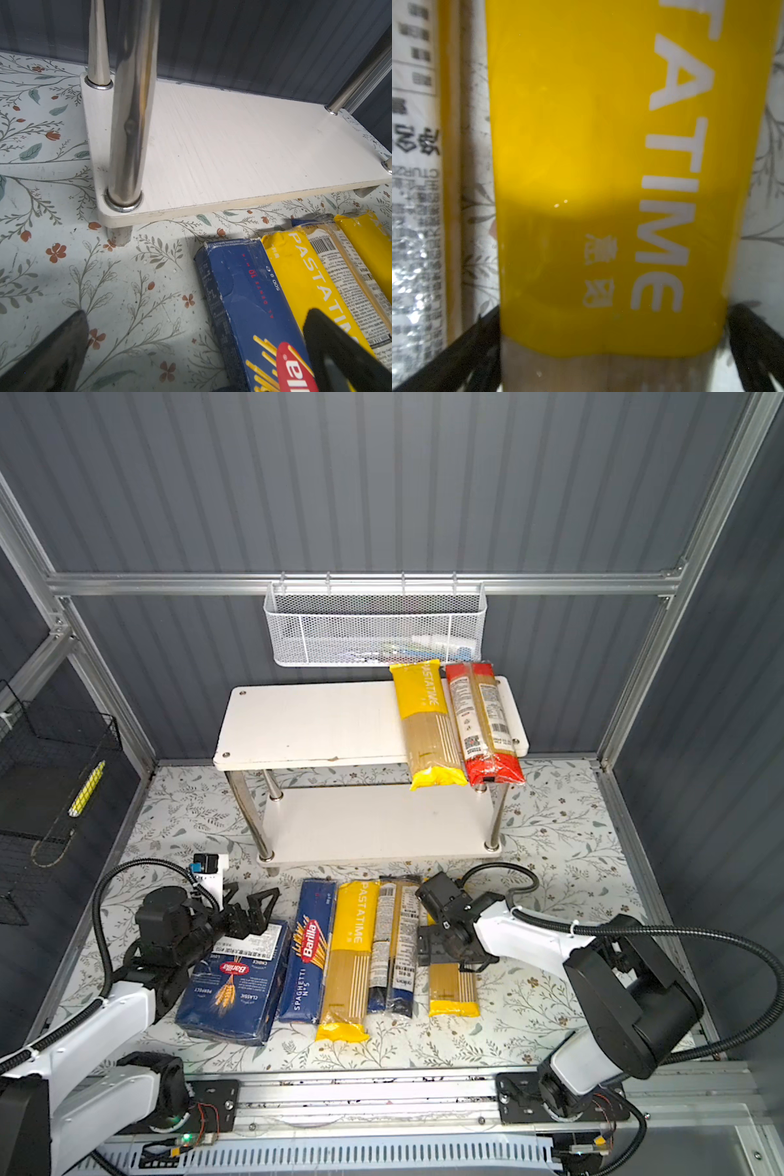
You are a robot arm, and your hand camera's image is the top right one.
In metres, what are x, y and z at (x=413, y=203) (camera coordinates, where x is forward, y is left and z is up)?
(0.081, 0.055, -0.002)

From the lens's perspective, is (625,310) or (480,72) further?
(480,72)

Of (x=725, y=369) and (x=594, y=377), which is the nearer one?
(x=594, y=377)

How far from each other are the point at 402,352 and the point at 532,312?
0.189 feet

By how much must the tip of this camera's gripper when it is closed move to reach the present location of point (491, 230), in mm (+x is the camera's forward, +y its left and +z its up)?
(4, 53, 35)

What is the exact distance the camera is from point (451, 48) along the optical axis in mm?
78

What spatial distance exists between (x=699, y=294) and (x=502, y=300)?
2.46 inches

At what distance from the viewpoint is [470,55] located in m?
0.086

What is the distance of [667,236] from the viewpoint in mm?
59

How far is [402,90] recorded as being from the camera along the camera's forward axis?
7.3 cm

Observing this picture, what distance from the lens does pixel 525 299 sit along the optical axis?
71 mm

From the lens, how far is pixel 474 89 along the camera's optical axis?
8.8 centimetres

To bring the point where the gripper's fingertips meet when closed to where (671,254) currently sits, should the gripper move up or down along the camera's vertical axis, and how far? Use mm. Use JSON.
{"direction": "up", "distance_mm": 33}

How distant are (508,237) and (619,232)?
3.3cm

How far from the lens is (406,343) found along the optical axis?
0.302 feet

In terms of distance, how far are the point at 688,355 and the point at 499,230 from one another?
0.230ft

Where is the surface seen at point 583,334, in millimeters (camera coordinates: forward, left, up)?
(69, 1, -39)

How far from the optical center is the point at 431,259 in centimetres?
8.7

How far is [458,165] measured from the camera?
89 millimetres

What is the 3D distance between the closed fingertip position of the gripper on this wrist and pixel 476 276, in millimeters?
64

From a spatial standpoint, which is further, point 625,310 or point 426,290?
point 426,290

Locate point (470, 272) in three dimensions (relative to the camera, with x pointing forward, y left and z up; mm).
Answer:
(105, 50, -31)

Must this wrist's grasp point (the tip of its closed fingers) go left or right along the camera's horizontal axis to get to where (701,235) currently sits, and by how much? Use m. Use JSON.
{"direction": "right", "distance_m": 0.018}
